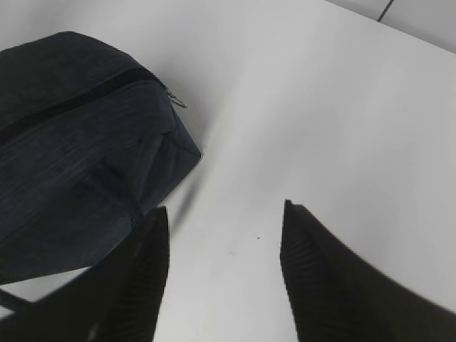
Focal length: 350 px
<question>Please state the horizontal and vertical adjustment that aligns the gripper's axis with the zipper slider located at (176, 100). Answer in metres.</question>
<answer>Left: 0.06 metres, down: 0.04 metres</answer>
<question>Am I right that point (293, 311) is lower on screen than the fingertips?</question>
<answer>Yes</answer>
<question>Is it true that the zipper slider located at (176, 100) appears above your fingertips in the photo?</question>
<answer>Yes</answer>
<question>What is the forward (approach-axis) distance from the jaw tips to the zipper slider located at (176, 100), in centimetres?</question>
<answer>32 centimetres</answer>
